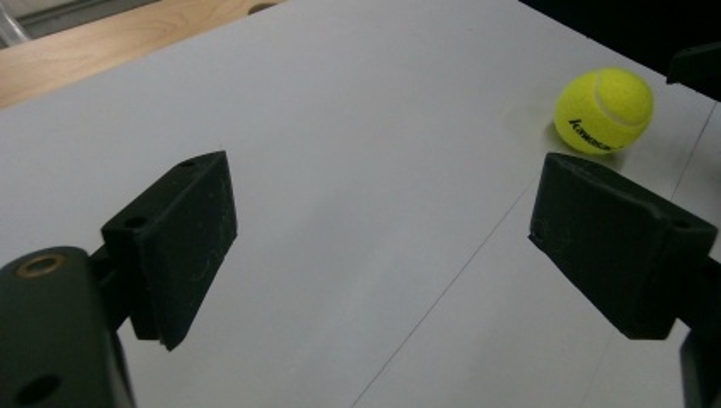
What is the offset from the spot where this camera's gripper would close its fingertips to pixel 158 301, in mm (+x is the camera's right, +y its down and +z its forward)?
(-43, 23, -38)

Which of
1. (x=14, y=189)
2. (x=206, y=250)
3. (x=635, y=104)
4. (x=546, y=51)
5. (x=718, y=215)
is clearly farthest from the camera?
(x=546, y=51)

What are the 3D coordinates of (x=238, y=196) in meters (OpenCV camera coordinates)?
(-0.079, -0.005, 0.240)

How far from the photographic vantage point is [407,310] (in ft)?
0.702

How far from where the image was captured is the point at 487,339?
212 millimetres

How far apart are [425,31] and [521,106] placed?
0.131 m

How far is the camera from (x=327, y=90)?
31.0cm

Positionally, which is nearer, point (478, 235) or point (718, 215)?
point (478, 235)

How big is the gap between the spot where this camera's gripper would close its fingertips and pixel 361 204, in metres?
0.143

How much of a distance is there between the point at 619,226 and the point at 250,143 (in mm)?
242

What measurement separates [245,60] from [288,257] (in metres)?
0.191

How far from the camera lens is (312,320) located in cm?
20.3

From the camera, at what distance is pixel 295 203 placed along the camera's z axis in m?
0.243

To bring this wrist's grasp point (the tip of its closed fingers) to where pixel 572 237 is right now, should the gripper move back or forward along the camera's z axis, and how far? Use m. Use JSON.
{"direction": "back", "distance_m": 0.034}

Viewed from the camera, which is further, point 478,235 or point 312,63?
point 312,63

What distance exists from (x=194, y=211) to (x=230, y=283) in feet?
0.456

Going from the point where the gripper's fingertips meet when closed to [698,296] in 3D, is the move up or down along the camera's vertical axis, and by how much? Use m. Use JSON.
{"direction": "down", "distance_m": 0.018}

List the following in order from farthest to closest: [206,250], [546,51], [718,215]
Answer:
[546,51]
[718,215]
[206,250]

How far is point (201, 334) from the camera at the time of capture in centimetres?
19.0

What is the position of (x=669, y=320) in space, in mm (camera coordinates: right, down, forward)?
(48, 18, 57)

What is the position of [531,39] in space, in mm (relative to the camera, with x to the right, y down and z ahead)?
(193, -186, 414)

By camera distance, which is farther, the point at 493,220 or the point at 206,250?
the point at 493,220

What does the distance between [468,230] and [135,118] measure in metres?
0.249

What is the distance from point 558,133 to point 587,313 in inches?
5.98

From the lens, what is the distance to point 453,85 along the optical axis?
34.1 cm

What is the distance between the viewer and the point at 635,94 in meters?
0.266

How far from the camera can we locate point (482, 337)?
0.212 metres
